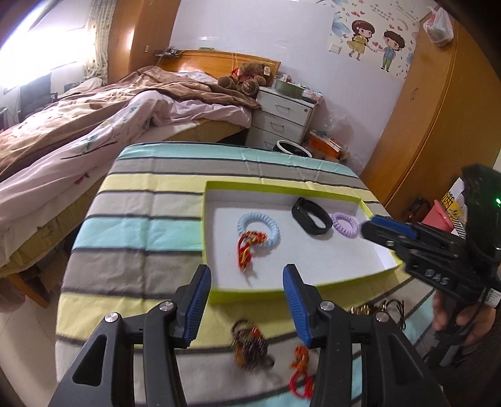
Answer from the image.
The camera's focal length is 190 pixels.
Input: For my lab report, what is the width of the black wristband, in centimetres?
Output: about 6.2 centimetres
Input: Let me know the depth of the white nightstand. Give it in centimetres.
Output: about 115.9 centimetres
Input: what is distance of the black wristband to the camera
Give it in centimetres.
Output: about 28.8 centimetres
